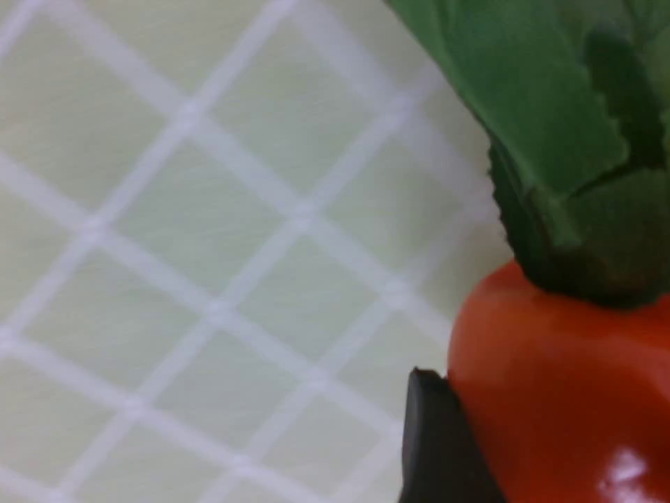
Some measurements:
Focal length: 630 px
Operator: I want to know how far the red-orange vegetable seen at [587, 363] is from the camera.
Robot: 8.5 cm
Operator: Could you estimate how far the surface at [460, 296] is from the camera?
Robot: 23.4 cm
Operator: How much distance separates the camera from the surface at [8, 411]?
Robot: 19.3 cm
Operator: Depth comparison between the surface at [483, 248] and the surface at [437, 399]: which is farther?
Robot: The surface at [483, 248]
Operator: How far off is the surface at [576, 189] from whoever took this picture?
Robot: 7.2 cm
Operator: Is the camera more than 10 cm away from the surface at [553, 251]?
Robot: No
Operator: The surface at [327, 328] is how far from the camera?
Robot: 22.1 cm
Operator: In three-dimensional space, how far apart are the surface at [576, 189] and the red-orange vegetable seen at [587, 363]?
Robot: 2.7 cm
